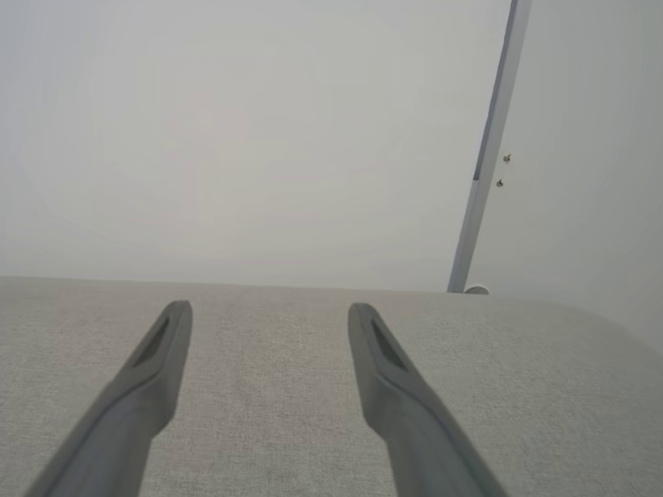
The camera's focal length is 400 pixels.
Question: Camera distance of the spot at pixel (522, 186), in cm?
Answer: 66 cm

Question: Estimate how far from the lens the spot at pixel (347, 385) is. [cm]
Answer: 30 cm

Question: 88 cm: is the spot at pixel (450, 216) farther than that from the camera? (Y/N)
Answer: N

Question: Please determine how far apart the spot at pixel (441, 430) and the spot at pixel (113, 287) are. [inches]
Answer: 17 in

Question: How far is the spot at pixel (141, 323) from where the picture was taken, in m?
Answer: 0.35 m

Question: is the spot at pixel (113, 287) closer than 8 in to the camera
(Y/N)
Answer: N

